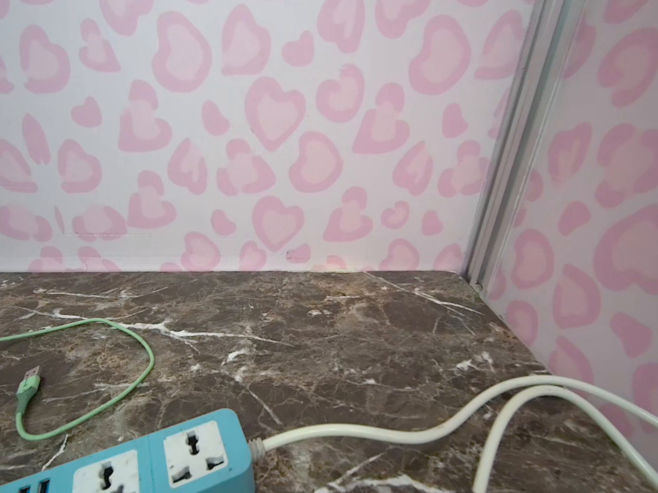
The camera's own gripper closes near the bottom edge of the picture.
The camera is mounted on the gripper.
The lateral correction needed for the blue power strip is to the left.
The range from the camera to the blue power strip is 197 millimeters.
